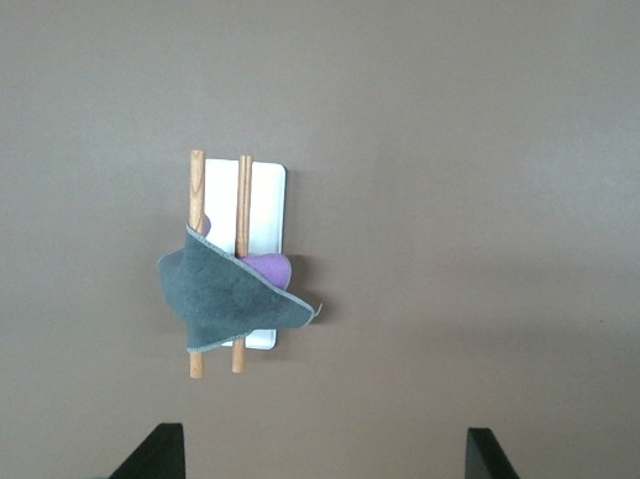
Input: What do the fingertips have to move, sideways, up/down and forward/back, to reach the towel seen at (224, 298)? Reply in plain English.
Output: Move 5.1 inches left, 0.3 inches up and 13.3 inches forward.
